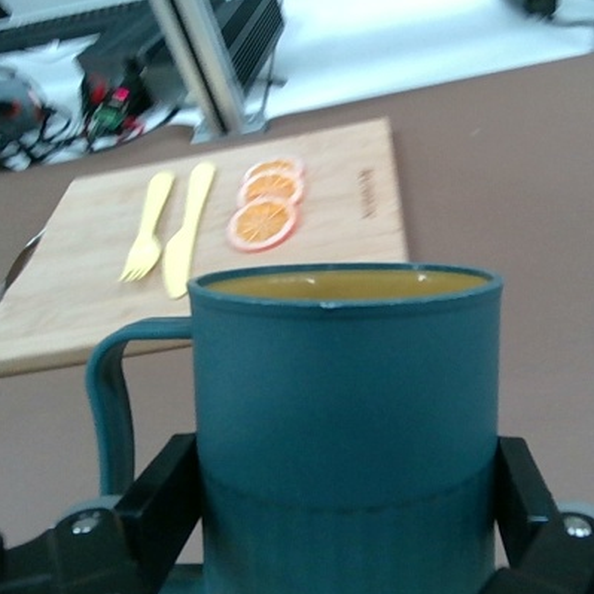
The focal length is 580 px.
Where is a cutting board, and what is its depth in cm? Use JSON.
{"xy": [67, 301], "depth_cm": 44.5}
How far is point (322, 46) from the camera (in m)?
0.783
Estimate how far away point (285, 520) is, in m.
0.115
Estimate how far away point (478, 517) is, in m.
0.130
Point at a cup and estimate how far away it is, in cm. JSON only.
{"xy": [347, 375], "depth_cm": 10.9}
